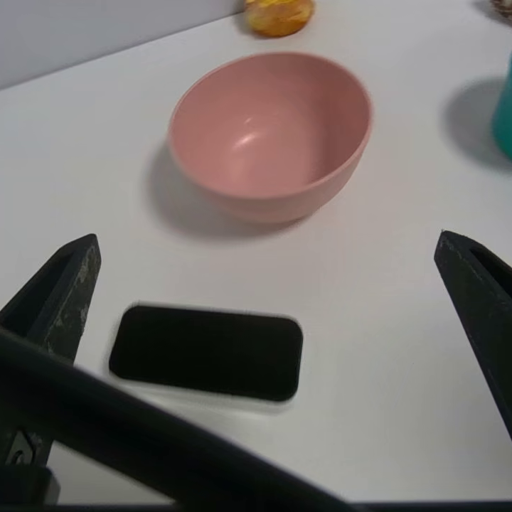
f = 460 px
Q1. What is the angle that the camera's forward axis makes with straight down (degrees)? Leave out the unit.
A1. 31

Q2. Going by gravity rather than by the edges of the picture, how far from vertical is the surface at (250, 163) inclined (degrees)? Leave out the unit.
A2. 80

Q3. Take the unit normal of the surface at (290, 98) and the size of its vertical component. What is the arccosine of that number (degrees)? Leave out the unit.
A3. 67

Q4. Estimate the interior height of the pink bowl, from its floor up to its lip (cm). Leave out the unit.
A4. 6.1

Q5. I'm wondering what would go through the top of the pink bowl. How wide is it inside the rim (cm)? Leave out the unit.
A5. 14.0

